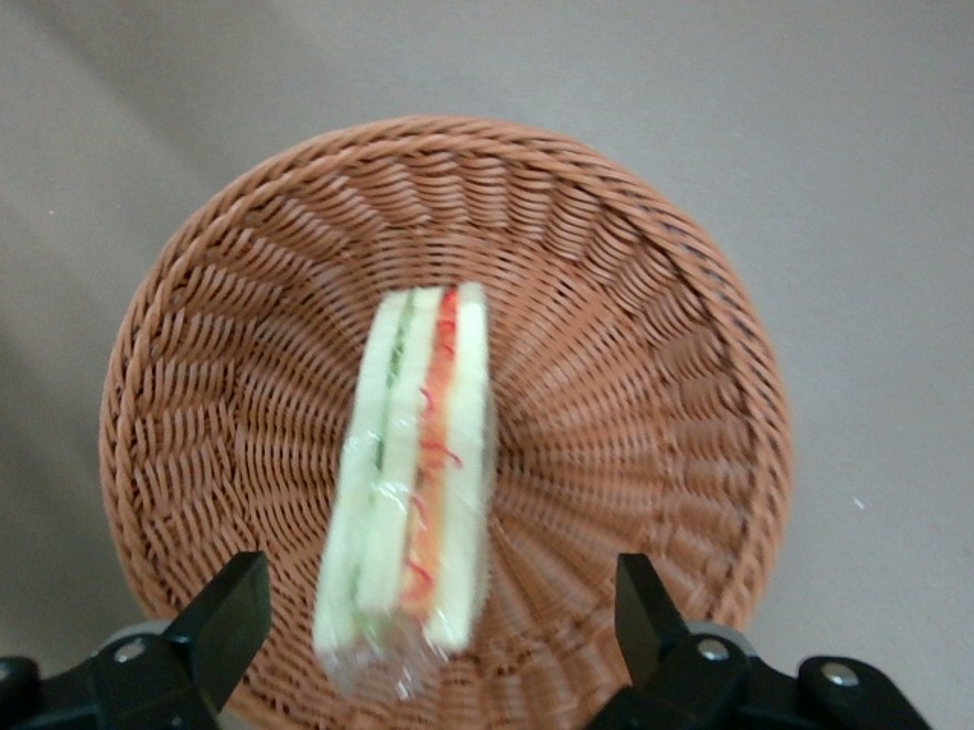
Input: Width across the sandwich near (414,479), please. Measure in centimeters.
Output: 5.3 cm
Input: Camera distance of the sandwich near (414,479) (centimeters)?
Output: 20.4 cm
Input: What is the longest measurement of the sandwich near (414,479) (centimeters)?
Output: 15.6 cm
